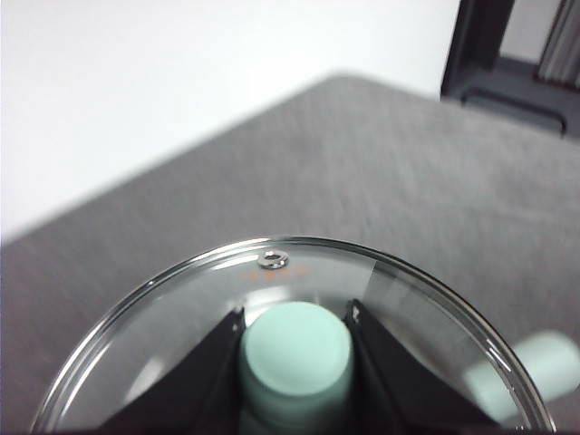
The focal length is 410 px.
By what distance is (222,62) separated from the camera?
1.960 feet

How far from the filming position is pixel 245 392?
3.63 inches

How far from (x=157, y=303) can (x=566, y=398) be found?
0.333m

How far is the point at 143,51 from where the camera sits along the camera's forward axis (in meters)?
0.496

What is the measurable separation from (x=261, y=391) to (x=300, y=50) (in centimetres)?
71.2

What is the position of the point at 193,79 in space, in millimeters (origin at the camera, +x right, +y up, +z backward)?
(-143, 192, -569)

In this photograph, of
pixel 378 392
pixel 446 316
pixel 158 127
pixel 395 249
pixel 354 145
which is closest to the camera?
pixel 378 392

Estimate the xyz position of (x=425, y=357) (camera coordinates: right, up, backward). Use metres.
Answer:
(0.052, -0.056, -0.166)

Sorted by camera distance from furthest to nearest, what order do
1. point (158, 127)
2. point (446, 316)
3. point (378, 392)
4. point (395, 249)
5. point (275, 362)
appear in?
1. point (158, 127)
2. point (395, 249)
3. point (446, 316)
4. point (275, 362)
5. point (378, 392)

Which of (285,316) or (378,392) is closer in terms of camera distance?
(378,392)

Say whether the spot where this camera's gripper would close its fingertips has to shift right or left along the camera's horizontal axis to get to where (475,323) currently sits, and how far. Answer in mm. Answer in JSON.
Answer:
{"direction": "right", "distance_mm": 71}

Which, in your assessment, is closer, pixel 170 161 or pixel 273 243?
pixel 273 243

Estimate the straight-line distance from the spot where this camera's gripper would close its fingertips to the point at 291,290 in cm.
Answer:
4.6

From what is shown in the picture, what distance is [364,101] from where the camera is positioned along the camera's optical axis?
2.428 ft

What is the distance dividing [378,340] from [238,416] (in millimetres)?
37

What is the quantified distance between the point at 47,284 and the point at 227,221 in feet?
0.620

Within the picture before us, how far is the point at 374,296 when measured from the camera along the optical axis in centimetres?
17.9

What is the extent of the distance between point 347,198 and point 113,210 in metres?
0.284

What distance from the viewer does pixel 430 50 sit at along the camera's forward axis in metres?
1.152

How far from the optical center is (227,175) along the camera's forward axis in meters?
0.554

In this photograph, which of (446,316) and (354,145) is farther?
(354,145)

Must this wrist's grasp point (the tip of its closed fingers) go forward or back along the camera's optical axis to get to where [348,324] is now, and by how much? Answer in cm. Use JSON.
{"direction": "back", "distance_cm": 3.0}

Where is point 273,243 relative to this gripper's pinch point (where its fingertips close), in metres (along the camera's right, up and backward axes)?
(-0.011, 0.015, -0.058)

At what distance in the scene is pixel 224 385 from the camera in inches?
3.27

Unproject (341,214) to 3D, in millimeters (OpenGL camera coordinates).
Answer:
(54, 5, -498)

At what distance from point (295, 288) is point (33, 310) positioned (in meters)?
0.319

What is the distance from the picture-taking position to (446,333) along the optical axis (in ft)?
0.552
